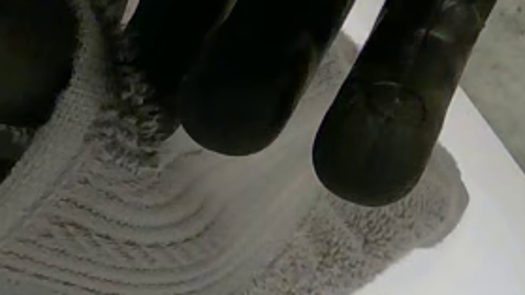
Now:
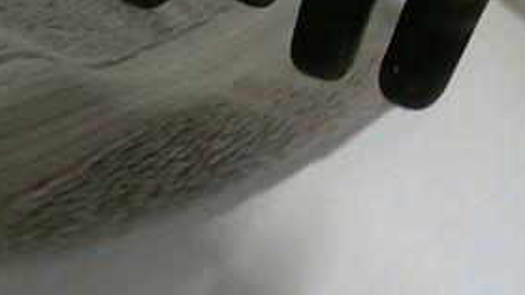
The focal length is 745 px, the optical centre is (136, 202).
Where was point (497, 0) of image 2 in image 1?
[511, 156]
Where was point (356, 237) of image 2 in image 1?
out of view
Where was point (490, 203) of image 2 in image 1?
out of view
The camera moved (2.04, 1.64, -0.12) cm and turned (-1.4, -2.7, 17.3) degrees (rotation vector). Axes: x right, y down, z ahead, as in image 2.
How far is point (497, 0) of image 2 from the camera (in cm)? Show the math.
In image 1: (511, 156)
Lens distortion: small
With the camera's turn undone = (511, 156) rotated by (1.4, 2.7, -17.3) degrees = (522, 19)
Disparity in x = 522 − 497 = 25 px
Pixels from centre = 522 − 136 = 386 px
Depth = (focal length × move right − pixels from centre × move ahead) ÷ disparity = (745 × 2.04 − 386 × (-0.12)) ÷ 25 = (1519.8 − (-46.32)) ÷ 25 = 1566.12 ÷ 25 = 62.6 cm
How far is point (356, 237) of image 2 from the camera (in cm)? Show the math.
In image 1: out of view, so can't triangulate
Depth by eye ≈ 24.8 cm
